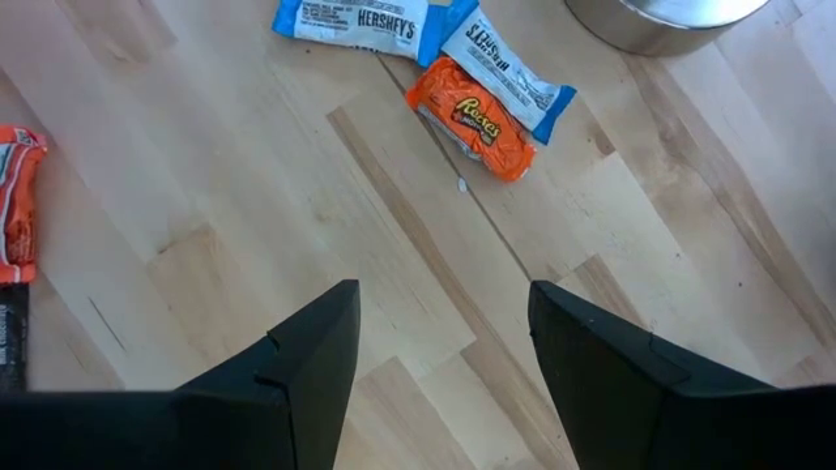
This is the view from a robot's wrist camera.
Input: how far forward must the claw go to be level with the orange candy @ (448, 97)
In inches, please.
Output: Still 5.6 inches.
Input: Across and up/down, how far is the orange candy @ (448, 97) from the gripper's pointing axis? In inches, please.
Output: Go 0.3 inches right and 1.7 inches up.
